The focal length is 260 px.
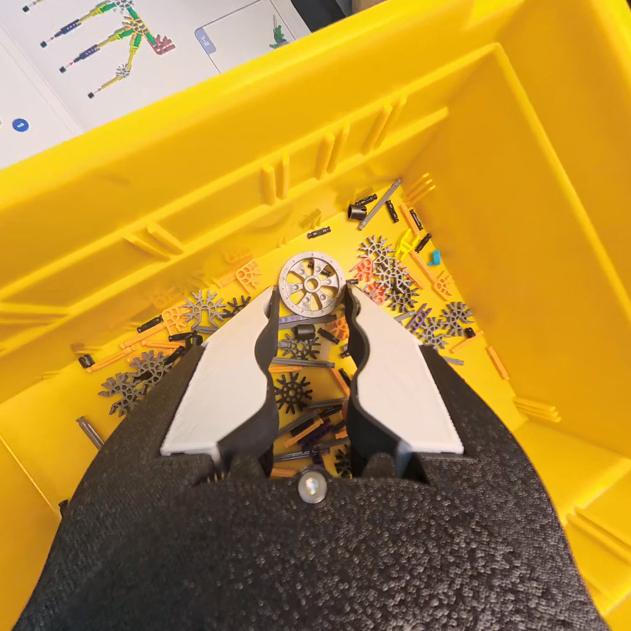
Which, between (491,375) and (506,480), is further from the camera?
(491,375)

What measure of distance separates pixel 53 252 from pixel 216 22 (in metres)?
0.17

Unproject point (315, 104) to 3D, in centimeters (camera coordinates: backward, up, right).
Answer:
(-7.2, 5.8, 0.0)

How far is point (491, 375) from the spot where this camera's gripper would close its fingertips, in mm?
131

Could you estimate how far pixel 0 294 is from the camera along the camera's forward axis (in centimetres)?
7.1

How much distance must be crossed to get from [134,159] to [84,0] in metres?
0.18

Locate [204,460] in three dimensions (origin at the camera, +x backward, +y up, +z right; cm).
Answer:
(-6.0, -3.3, -2.5)

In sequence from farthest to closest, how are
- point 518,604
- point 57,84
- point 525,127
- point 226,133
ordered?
point 57,84
point 525,127
point 226,133
point 518,604

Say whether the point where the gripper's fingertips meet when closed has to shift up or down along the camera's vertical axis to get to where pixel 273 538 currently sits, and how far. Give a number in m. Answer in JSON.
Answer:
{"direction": "down", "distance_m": 0.052}

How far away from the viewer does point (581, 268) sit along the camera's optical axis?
0.354 feet

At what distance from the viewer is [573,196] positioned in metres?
0.10

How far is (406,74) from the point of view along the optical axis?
3.23 inches

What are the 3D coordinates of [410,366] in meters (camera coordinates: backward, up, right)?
(-0.085, -0.016, 0.030)

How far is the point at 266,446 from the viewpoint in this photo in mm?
76

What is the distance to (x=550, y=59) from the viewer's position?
8.5 centimetres

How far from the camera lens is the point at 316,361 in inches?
6.10

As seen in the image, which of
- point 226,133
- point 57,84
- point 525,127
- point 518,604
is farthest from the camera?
point 57,84

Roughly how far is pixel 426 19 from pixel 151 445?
12.5cm

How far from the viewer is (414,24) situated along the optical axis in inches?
2.61

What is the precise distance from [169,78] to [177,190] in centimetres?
13.1

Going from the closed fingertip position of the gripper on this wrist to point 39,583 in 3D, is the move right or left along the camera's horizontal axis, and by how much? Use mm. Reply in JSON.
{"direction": "left", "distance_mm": 45}

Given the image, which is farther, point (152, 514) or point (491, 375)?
point (491, 375)

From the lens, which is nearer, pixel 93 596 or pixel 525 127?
pixel 93 596

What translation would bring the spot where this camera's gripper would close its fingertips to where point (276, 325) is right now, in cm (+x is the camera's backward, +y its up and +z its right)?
(3.2, -1.9, -1.8)

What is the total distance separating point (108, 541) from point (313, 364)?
113 millimetres

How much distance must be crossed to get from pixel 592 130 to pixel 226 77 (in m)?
0.11

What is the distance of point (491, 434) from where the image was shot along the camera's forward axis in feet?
0.21
